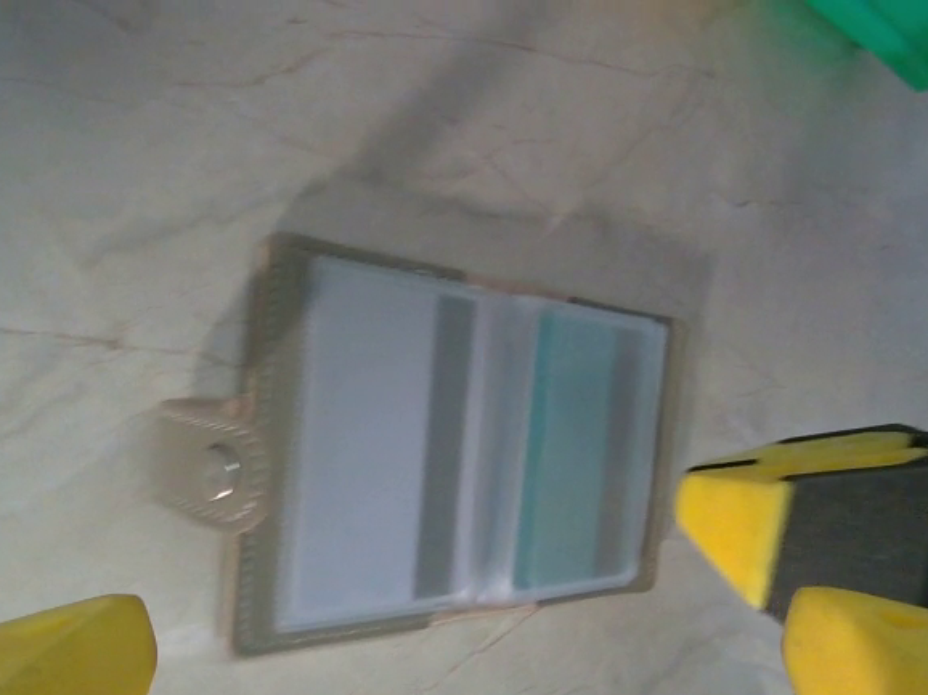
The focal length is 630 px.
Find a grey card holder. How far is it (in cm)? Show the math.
Pixel: (443, 442)
Edge pixels: (399, 630), (429, 267)
Size in pixels = √((429 − 399)² + (630 − 267)²) = 364 px
Physical size ≈ 10.5 cm
Depth = focal length × physical size / size in pixels = 630 × 10.5 / 364 = 18.2 cm
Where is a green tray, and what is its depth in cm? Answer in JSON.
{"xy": [925, 39], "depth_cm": 27.0}
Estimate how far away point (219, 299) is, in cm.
14.8
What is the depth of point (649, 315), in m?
0.235
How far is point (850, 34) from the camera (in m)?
0.255
